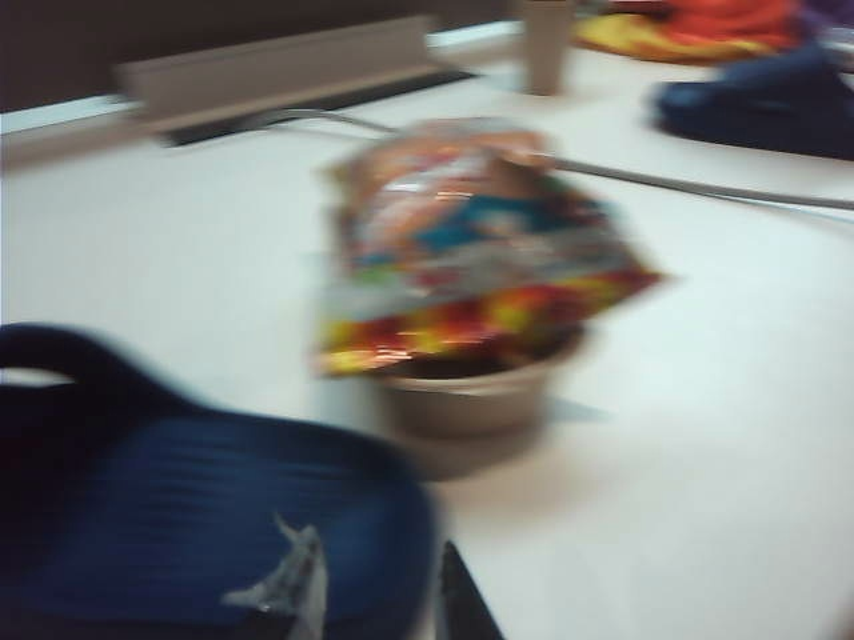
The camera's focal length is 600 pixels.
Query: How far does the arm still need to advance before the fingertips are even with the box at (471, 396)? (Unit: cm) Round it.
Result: 13 centimetres.
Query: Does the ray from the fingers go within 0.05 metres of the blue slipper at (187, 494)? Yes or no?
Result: No.
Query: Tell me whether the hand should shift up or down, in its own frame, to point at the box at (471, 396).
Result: Down.
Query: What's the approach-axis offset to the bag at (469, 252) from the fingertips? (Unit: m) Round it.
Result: 0.16 metres.
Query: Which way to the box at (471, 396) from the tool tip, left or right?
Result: Right.
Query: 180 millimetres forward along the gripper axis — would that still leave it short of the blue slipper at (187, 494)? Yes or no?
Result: No.
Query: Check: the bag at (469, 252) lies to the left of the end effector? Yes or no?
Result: No.
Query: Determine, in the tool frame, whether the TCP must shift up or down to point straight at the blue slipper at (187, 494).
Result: Down.
